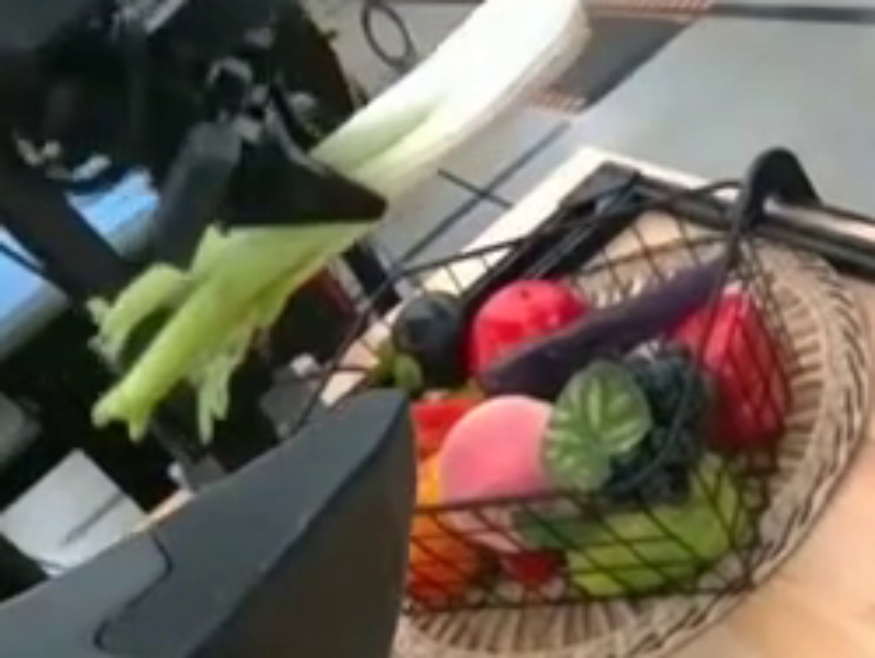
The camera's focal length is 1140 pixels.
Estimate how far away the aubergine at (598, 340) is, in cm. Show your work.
Physical span ≈ 15.1 cm
Edges: (491, 394), (723, 278)
Apparent span = √((723 - 491)² + (394 - 278)²) = 259 px
Distance from the camera = focal length · physical span / apparent span = 1140 · 15.1 / 259 = 66.5 cm
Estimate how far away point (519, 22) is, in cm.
55.1
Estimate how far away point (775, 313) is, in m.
0.755
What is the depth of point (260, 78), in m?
0.547
